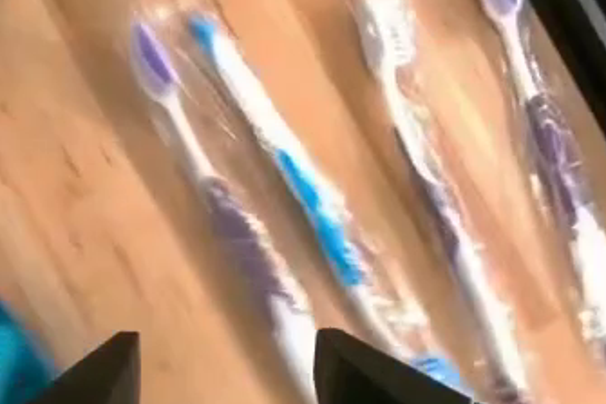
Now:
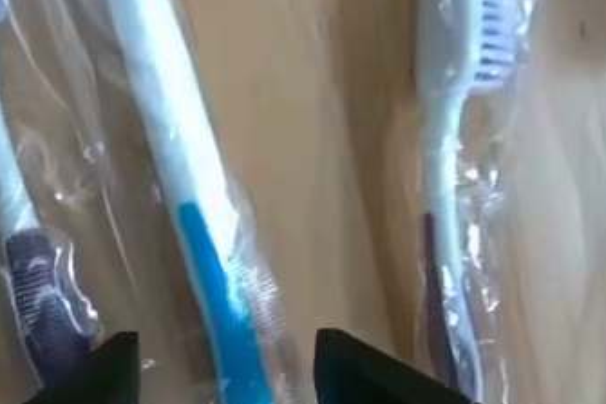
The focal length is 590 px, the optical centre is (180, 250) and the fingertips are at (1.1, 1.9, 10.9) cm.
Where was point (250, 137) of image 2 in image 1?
[297, 111]
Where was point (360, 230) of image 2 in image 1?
[362, 142]
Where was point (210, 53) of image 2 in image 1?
[271, 82]
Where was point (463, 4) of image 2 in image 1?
[378, 30]
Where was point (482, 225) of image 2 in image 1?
[422, 125]
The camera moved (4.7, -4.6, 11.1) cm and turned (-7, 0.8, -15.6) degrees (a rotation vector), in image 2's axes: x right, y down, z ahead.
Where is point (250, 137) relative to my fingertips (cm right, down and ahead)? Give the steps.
In image 1: (297, 111)
Lens distortion: small
Without the rotation = (297, 111) rotated by (7, -0.8, 15.6) degrees = (336, 71)
Disparity in x = 336 - 250 = 86 px
Pixels from centre = 336 - 180 = 156 px
Depth = (focal length * move right - pixels from centre * move ahead) / disparity = (590 * 4.7 - 156 * 11.1) / 86 = (2773 - 1731.6) / 86 = 1041.4 / 86 = 12.1 cm
Right of the camera = (x - centre x) * depth / focal length = (250 - 180) * 12.1 / 590 = 1.4 cm
Down from the camera = (y - centre y) * depth / focal length = (137 - 250) * 12.1 / 590 = -2.3 cm
From the fingertips = (right, down, depth) - fingertips = (1.4, -2.3, 12.1) - (1.1, 1.9, 10.9) = (0.3, -4.2, 1.2) cm
Between the fingers? no
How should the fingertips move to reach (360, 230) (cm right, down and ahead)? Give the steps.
In image 1: (362, 142)
Lens distortion: small
Without the rotation = (362, 142) rotated by (7, -0.8, 15.6) degrees = (390, 121)
Disparity in y = 121 - 230 = -109 px
Pixels from centre = 121 - 250 = -129 px
Depth = (focal length * move down - pixels from centre * move ahead) / disparity = (590 * (-4.6) - (-129) * 11.1) / (-109) = (-2714 - (-1431.9)) / (-109) = -1282.1 / (-109) = 11.8 cm
Right of the camera = (x - centre x) * depth / focal length = (360 - 180) * 11.8 / 590 = 3.6 cm
Down from the camera = (y - centre y) * depth / focal length = (230 - 250) * 11.8 / 590 = -0.4 cm
From the fingertips = (right, down, depth) - fingertips = (3.6, -0.4, 11.8) - (1.1, 1.9, 10.9) = (2.5, -2.3, 0.9) cm
Between the fingers? no
